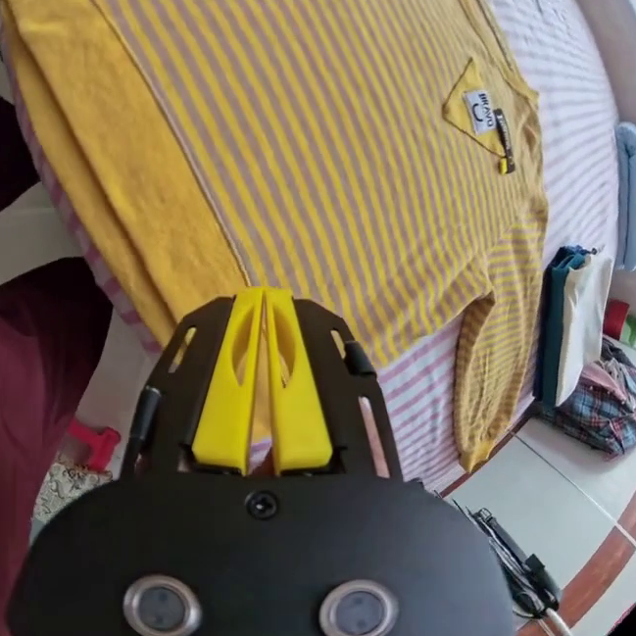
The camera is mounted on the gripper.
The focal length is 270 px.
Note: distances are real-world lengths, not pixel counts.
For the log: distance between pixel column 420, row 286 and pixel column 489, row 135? 27.0 cm.
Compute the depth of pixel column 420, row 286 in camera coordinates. 34.4 cm.
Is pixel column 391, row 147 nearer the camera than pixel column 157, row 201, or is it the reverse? Pixel column 157, row 201.
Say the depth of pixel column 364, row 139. 26.1 cm.
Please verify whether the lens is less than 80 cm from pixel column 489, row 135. Yes.
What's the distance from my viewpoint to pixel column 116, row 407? 97.2 cm.
